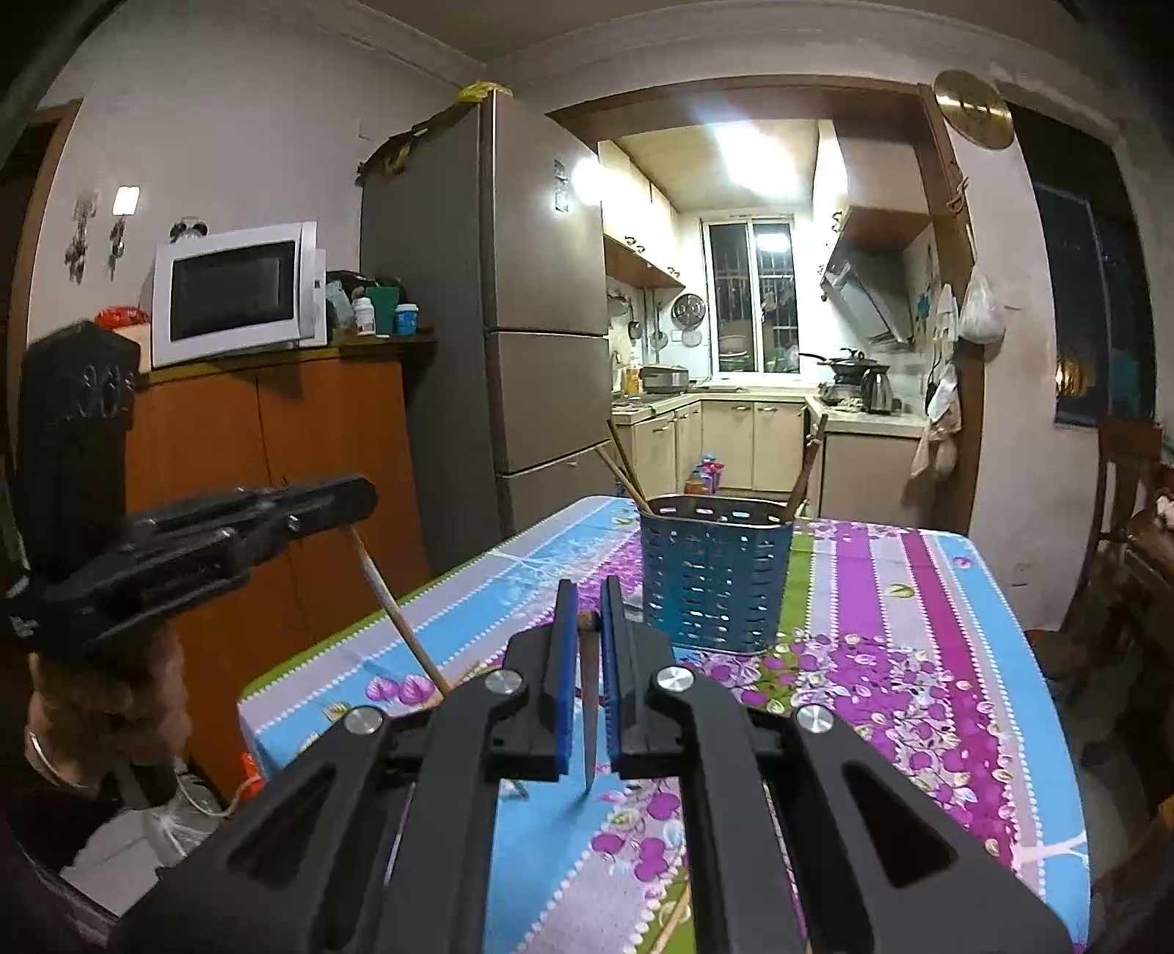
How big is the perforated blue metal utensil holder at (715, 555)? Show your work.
Real size ~ 15.9 cm
Edge pixels: (703, 648), (720, 497)
Size in the image = sqrt((720 - 703)**2 + (648 - 497)**2) = 152 px
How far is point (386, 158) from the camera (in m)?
1.046
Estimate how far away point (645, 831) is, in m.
0.234
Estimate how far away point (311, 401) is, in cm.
83.2
